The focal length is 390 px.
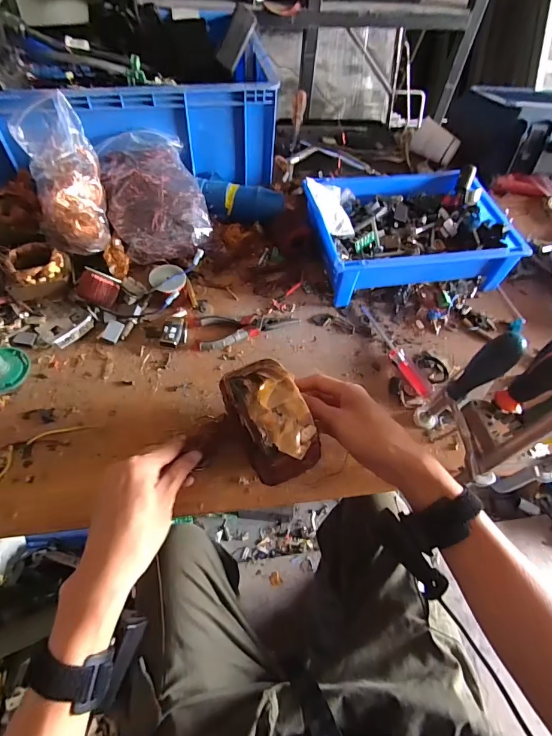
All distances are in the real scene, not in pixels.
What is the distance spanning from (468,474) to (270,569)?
787 mm

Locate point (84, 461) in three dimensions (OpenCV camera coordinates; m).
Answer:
(-0.227, 0.111, 0.464)

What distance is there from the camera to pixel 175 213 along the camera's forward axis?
23.36 inches

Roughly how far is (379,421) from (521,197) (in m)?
0.716

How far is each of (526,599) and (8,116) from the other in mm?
824

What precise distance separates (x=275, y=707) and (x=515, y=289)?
2.305 feet

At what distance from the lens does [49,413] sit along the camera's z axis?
1.613 ft

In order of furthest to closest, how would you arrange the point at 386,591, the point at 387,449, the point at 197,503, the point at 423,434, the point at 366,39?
the point at 366,39, the point at 386,591, the point at 423,434, the point at 197,503, the point at 387,449

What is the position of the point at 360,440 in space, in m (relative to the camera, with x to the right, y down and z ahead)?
(0.082, 0.070, 0.379)

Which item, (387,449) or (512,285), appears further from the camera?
(512,285)

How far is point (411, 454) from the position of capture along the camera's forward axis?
1.176ft

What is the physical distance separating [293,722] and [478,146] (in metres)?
1.019

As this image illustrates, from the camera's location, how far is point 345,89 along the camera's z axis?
114.2cm

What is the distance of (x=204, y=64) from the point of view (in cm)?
69.6

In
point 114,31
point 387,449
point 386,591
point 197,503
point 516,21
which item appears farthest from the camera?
point 516,21

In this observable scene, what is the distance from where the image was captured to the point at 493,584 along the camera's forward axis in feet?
1.087

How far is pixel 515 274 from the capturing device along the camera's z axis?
2.220 ft

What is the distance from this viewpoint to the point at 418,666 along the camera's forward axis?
49.1 centimetres

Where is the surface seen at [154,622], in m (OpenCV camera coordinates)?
(-0.166, 0.348, 0.534)

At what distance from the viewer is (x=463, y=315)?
61.6cm

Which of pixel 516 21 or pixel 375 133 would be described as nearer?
pixel 375 133

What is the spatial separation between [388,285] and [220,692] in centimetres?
60.0

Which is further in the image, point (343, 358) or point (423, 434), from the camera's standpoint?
point (343, 358)
